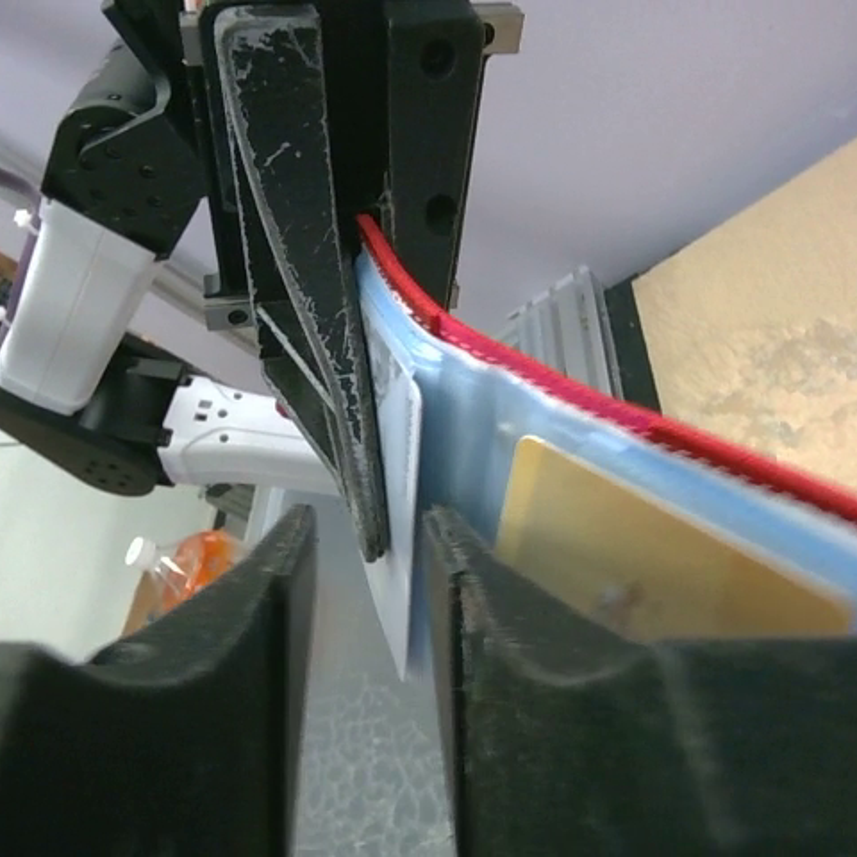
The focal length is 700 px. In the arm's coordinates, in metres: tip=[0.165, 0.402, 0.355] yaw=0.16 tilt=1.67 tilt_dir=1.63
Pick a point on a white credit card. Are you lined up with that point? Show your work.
White credit card: at (395, 391)
Spot straight below the gripper: (396, 528)
Error right in the picture ≈ 0.020 m
Error up in the picture ≈ 0.013 m
Picture right, in the arm's axes = (cos(yaw), sin(yaw)) = (cos(0.16), sin(0.16)) = (0.987, 0.159)
Picture up, in the arm's axes = (-sin(yaw), cos(yaw)) = (-0.159, 0.987)
Move = error right * picture right + error up * picture up = 0.020 * (0.987, 0.159) + 0.013 * (-0.159, 0.987) = (0.018, 0.016) m
New position = tip + move = (0.165, 0.402) + (0.018, 0.016) = (0.183, 0.418) m
Distance to move = sqrt(0.018^2 + 0.016^2) = 0.024 m
Lined up (within 0.02 m)? 0.024 >= 0.02, so no
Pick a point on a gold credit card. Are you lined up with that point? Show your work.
Gold credit card: at (606, 549)
Spot straight below the gripper: (396, 528)
Error right in the picture ≈ 0.043 m
Error up in the picture ≈ -0.028 m
Picture right, in the arm's axes = (cos(yaw), sin(yaw)) = (cos(0.16), sin(0.16)) = (0.987, 0.159)
Picture up, in the arm's axes = (-sin(yaw), cos(yaw)) = (-0.159, 0.987)
Move = error right * picture right + error up * picture up = 0.043 * (0.987, 0.159) + (-0.028) * (-0.159, 0.987) = (0.047, -0.021) m
New position = tip + move = (0.165, 0.402) + (0.047, -0.021) = (0.212, 0.381) m
Distance to move = sqrt(0.047^2 + (-0.021)^2) = 0.051 m
Lined up (within 0.02 m)? 0.051 >= 0.02, so no
